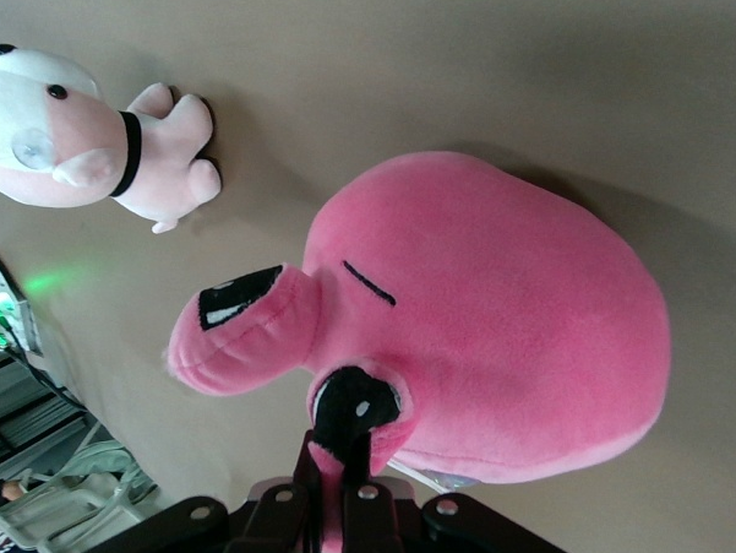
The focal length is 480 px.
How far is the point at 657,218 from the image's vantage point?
0.832ft

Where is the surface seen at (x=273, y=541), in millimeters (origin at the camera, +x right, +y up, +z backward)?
(-19, -52, -92)

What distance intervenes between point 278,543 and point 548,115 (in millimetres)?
255

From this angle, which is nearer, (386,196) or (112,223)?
(386,196)

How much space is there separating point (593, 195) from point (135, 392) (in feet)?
2.607

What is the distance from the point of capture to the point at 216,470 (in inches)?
28.80

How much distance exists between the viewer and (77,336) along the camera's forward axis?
0.871 meters

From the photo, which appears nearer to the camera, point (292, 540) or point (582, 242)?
point (292, 540)

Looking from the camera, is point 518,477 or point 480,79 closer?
point 518,477

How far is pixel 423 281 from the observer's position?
7.12 inches

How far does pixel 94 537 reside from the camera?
5.349 feet

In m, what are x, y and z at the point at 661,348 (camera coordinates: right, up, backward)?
(0.128, -0.032, -0.204)

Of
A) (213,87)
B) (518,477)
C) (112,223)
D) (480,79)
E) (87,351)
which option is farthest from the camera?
(87,351)

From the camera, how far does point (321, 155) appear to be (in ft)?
1.220

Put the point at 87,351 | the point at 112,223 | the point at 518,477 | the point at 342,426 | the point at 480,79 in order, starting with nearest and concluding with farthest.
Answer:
the point at 342,426, the point at 518,477, the point at 480,79, the point at 112,223, the point at 87,351

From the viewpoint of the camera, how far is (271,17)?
0.350 meters

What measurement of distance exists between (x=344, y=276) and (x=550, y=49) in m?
0.174

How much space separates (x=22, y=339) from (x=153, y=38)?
839mm

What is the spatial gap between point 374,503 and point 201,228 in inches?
17.44

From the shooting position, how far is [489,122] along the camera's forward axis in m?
0.286

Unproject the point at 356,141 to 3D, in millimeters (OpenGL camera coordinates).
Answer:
(-8, 98, -347)

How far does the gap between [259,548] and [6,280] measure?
1.119 metres

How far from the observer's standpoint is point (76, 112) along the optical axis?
33.5 centimetres
